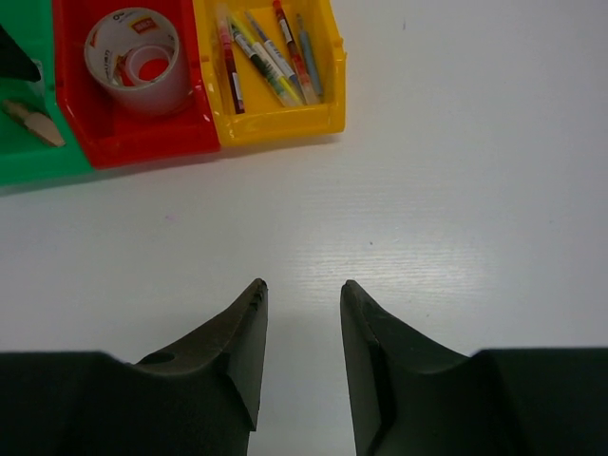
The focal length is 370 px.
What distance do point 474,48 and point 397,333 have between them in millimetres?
408

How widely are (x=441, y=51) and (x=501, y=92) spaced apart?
76 mm

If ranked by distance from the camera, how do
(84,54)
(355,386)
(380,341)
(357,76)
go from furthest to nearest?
(357,76)
(84,54)
(355,386)
(380,341)

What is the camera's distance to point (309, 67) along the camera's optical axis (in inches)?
14.76

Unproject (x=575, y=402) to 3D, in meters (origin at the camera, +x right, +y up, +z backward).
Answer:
(0.023, -0.015, -0.032)

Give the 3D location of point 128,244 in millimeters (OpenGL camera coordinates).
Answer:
(-172, -13, -355)

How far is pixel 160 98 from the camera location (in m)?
0.336

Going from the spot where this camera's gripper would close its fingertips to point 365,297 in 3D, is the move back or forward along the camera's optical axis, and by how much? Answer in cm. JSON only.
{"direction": "back", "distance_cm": 3.1}

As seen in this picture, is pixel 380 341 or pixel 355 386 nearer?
pixel 380 341

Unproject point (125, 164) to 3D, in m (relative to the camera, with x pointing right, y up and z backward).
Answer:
(-0.170, 0.061, -0.345)

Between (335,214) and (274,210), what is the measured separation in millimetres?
60

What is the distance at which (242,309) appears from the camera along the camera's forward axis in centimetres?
10.9

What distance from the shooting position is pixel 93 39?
0.324 meters

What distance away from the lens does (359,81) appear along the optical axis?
38.9 centimetres

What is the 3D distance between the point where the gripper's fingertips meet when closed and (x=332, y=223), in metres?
0.214

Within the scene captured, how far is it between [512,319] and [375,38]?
31.6 cm

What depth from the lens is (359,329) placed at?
9.8 cm

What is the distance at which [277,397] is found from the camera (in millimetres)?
328

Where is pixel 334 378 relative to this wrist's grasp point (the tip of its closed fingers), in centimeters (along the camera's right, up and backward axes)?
(2.5, -10.8, -18.3)

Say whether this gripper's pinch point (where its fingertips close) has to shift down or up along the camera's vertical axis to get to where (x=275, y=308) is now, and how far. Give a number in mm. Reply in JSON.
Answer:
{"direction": "down", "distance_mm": 48}

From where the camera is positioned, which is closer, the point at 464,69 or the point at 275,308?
the point at 275,308

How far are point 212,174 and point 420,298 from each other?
0.232 metres

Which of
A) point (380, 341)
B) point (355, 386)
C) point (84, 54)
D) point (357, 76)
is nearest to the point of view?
point (380, 341)

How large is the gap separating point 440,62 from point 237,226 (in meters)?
0.273

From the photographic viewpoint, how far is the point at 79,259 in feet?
1.156

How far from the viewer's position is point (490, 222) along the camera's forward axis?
1.175 feet

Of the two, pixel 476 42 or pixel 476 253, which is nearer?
pixel 476 253
